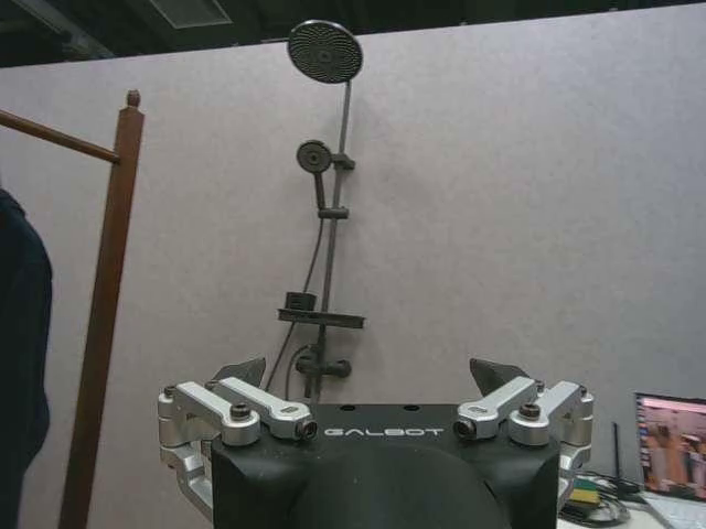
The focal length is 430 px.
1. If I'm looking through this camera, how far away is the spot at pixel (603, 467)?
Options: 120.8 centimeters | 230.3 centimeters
120.8 centimeters
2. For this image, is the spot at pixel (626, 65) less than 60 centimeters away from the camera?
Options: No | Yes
No
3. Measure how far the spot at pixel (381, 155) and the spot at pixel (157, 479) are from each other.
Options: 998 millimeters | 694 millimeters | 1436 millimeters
1436 millimeters
